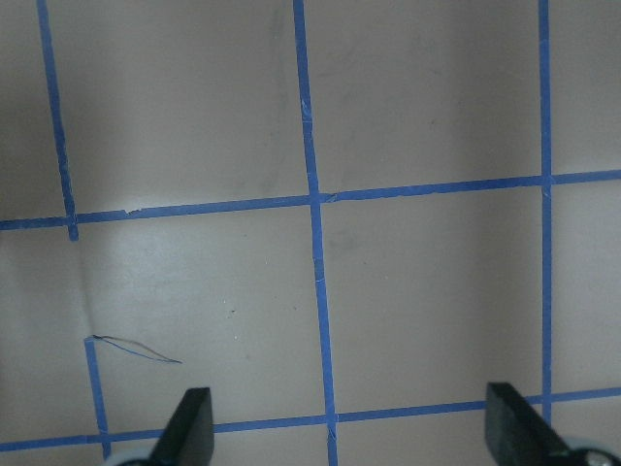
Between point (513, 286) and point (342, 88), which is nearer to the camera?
point (342, 88)

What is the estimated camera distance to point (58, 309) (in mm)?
468

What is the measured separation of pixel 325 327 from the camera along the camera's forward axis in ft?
1.571

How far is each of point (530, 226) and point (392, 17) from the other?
253 millimetres

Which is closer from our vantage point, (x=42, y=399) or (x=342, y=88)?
(x=342, y=88)

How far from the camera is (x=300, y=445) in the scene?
0.497 m

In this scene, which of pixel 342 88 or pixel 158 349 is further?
pixel 158 349

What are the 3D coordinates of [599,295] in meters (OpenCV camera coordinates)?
(0.307, 0.067, 0.482)

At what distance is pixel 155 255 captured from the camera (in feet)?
1.518

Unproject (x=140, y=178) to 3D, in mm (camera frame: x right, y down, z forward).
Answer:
(-172, -55, 451)

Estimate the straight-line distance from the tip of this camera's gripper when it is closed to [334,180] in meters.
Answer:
0.317

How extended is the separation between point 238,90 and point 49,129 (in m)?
0.189

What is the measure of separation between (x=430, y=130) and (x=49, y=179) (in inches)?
15.10

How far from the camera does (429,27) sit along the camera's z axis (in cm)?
43.8

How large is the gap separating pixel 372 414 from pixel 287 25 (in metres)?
0.412

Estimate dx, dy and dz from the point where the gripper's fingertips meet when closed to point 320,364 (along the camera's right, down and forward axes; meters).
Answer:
(-0.003, 0.083, 0.324)

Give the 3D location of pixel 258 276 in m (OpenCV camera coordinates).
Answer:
(-0.056, 0.045, 0.469)

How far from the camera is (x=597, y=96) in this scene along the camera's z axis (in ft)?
1.483

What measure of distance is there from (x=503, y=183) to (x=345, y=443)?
1.071 feet

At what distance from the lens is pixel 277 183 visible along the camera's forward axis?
1.494 feet

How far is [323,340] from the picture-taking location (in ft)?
1.577

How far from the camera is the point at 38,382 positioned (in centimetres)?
47.9

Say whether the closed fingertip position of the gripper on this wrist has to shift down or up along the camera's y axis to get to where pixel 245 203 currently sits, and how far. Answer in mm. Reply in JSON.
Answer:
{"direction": "up", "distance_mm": 88}

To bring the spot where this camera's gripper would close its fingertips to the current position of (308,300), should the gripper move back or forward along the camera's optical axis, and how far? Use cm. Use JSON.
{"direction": "forward", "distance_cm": 31.4}

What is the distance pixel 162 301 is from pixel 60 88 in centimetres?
23.1
